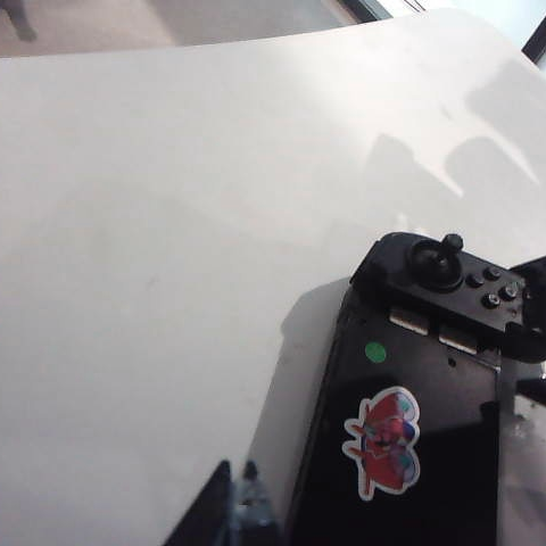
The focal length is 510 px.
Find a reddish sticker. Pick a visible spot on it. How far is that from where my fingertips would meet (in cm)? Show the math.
Where the fingertips would meet: pixel (234, 481), depth ≈ 9.5 cm
Reddish sticker: pixel (385, 431), depth ≈ 21.7 cm
Forward = object depth − fingertip depth = 21.7 − 9.5 = 12.2 cm
Right of the fingertips ≈ 5.1 cm
Down from the fingertips ≈ 2.8 cm
Straight-line distance = √(forward² + right² + down²) = √(12.2² + 5.1² + 2.8²) = 13.5 cm
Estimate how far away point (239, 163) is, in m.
0.318
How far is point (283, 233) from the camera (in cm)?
29.7
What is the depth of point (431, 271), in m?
0.261
